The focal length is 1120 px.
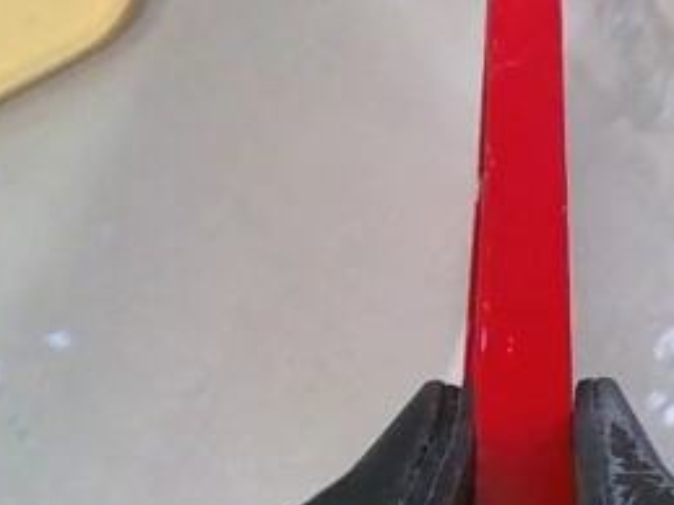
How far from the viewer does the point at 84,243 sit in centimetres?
39.9

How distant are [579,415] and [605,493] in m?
0.03

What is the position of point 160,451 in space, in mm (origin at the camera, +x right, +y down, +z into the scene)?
(-55, 65, 389)

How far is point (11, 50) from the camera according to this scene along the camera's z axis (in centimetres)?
40.5

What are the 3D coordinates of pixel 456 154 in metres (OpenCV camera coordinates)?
(0.044, -0.035, 0.401)

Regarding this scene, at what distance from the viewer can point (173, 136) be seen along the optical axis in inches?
15.87

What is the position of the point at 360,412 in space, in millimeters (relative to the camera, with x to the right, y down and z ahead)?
(10, 54, 389)

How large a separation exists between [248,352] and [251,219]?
0.04 meters

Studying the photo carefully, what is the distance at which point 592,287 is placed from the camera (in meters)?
0.39

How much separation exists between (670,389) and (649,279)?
0.131ft

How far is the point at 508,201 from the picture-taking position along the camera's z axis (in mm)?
146

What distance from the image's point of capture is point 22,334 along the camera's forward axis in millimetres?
395

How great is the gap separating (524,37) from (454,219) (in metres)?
0.24

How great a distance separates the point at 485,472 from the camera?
124 mm

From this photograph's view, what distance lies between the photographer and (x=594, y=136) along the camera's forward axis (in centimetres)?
40.1

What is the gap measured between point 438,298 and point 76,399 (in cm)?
12.2

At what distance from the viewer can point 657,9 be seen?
40.7 centimetres

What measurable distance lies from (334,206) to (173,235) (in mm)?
54
